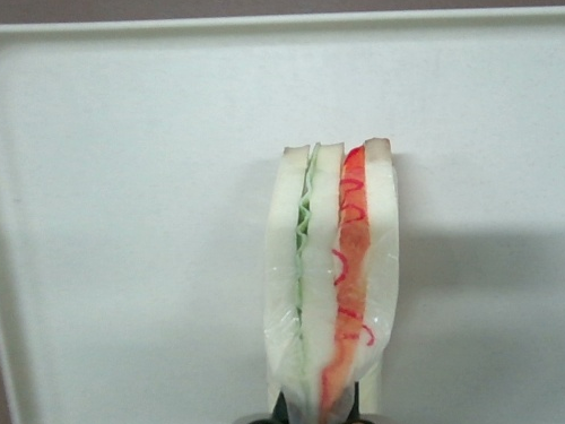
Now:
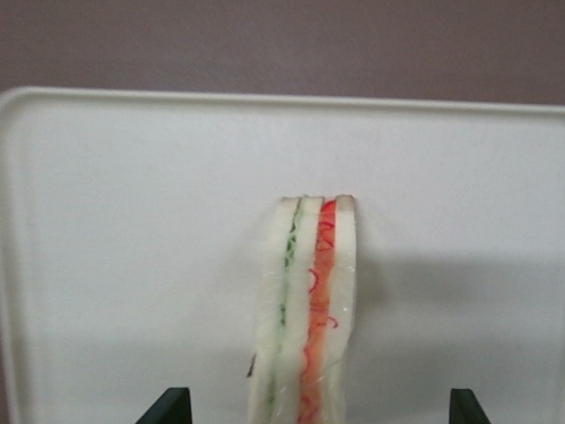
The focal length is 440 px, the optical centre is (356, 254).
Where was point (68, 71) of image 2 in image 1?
[44, 4]
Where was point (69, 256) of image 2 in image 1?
[64, 236]
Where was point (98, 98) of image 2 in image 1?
[84, 37]
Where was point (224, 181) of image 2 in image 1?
[242, 135]
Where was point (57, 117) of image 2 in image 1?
[36, 64]
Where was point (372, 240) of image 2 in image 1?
[431, 202]
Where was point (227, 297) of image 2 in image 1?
[253, 281]
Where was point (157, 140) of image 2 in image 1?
[158, 87]
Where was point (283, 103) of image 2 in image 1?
[311, 28]
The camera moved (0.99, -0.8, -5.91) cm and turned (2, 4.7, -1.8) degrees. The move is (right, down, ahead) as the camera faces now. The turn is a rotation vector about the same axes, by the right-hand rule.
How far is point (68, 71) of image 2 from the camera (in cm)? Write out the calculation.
Match in image 1: (44, 4)
Lens distortion: small
Without the rotation = (44, 4) rotated by (-2, -4.7, 1.8) degrees = (2, -2)
Parallax in y = -2 - 71 = -73 px
Pixels from centre = -2 - 254 = -256 px
Depth = (focal length * move down - pixels from centre * move ahead) / parallax = (440 * (-0.8) - (-256) * (-5.91)) / (-73) = (-352 - 1512.96) / (-73) = -1864.96 / (-73) = 25.5 cm
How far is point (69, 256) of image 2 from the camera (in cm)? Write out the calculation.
Match in image 1: (64, 236)
Lens distortion: small
Without the rotation = (64, 236) rotated by (-2, -4.7, 1.8) degrees = (10, 240)
Parallax in x = 10 - 69 = -59 px
Pixels from centre = 10 - 356 = -346 px
Depth = (focal length * move right - pixels from centre * move ahead) / parallax = (440 * 0.99 - (-346) * (-5.91)) / (-59) = (435.6 - 2044.86) / (-59) = -1609.26 / (-59) = 27.3 cm
